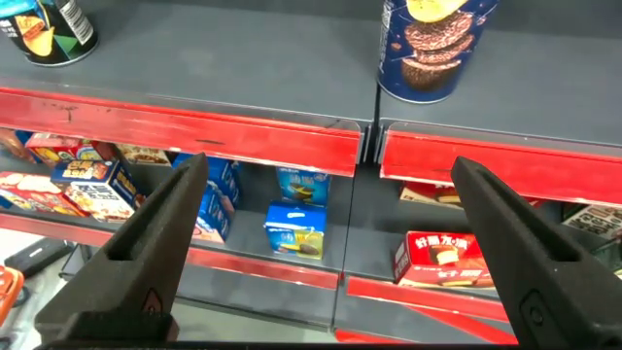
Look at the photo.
nearest pick (the spot at (187, 134), the spot at (164, 31)): the spot at (187, 134)
the spot at (213, 199) vs the spot at (7, 88) closest: the spot at (7, 88)
camera range to the spot at (597, 171): 9 in
estimated 3D distance, the spot at (221, 59) to the spot at (213, 199): 13 in
closest between the spot at (409, 283) and the spot at (221, 59): the spot at (221, 59)
distance from the spot at (7, 88) to the spot at (409, 283): 23 in
